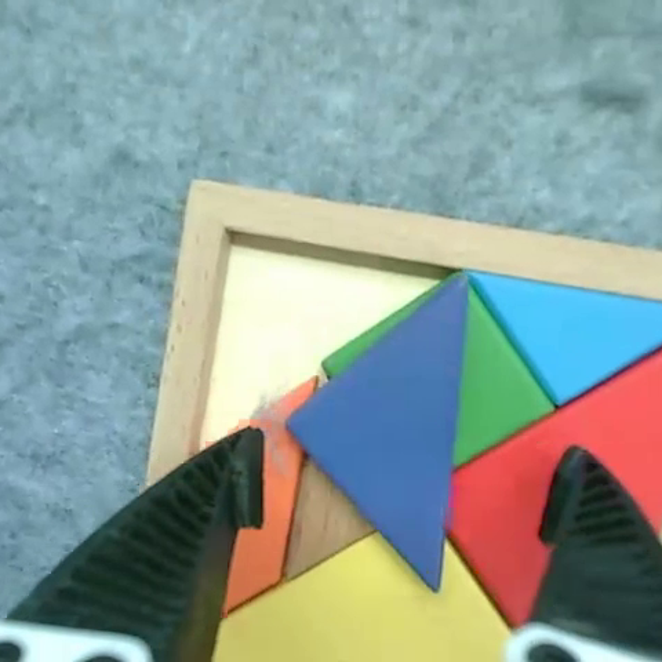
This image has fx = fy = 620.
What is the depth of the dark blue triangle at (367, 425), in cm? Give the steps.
True size ≈ 3.3 cm
Opposite edges: (290, 417), (455, 435)
Size in the image = sqrt((455 - 290)^2 + (435 - 417)^2) = 166 px
Depth = focal length * true size / size in the image = 620 * 3.3 / 166 = 12.3 cm
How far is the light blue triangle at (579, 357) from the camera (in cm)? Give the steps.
True size ≈ 2.2 cm
Opposite edges: (573, 397), (590, 290)
Size in the image = sqrt((590 - 573)^2 + (397 - 290)^2) = 108 px
Depth = focal length * true size / size in the image = 620 * 2.2 / 108 = 12.6 cm
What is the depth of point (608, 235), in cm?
13.0
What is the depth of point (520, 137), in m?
0.13
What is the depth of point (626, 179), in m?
0.13
